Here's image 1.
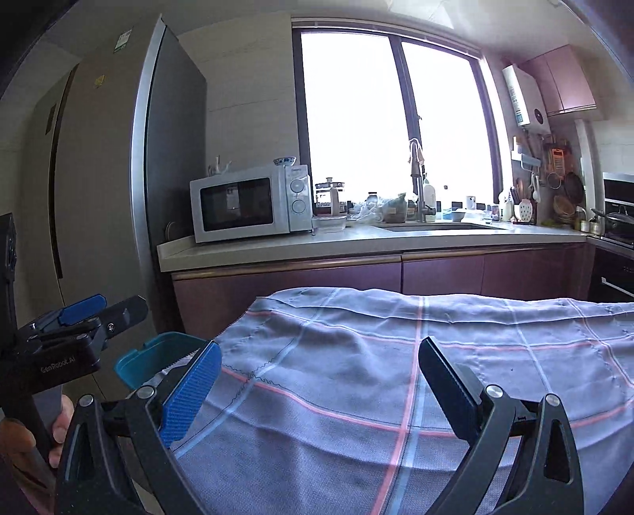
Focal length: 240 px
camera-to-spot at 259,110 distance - 104 cm
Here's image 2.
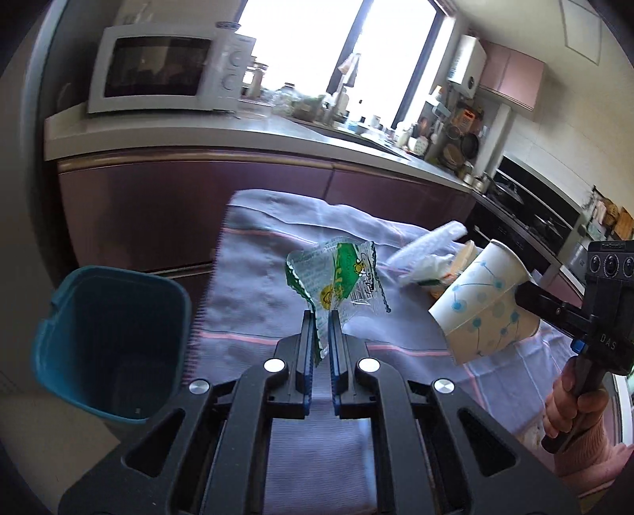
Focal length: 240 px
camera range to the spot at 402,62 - 128 cm
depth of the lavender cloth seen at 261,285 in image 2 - 24 cm
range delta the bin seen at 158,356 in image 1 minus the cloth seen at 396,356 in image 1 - 16 cm
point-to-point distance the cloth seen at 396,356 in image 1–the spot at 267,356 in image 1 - 16 cm
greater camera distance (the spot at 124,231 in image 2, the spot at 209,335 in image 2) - The spot at 124,231 in image 2
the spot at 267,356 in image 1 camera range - 30 cm
